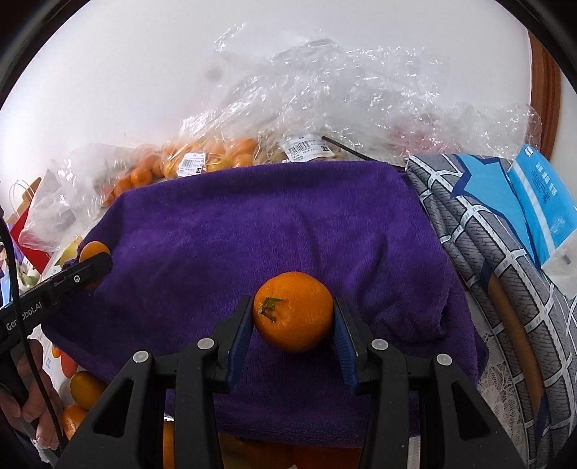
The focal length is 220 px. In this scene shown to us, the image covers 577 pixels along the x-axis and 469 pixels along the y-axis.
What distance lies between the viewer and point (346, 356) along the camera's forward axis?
78 millimetres

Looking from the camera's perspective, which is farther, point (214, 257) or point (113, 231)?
point (113, 231)

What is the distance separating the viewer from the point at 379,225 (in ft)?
0.556

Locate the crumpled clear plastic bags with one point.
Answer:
(360, 90)

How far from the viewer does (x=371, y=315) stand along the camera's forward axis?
12.2cm

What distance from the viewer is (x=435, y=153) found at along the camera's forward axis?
7.98 inches

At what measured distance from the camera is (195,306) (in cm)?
14.5

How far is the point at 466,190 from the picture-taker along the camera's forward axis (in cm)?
12.7

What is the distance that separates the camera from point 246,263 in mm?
167

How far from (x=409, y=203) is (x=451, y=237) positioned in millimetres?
45

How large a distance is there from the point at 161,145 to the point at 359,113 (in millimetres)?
354

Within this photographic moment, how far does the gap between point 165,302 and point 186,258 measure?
0.044 m

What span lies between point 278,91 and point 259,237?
0.223 meters

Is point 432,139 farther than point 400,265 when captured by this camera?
Yes

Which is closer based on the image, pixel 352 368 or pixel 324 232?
pixel 352 368

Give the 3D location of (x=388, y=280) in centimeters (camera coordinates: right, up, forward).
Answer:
(6.3, -2.2, 13.5)

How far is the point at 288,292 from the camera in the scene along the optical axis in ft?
0.336

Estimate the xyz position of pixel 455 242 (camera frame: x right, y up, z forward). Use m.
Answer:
(0.122, 0.002, 0.135)
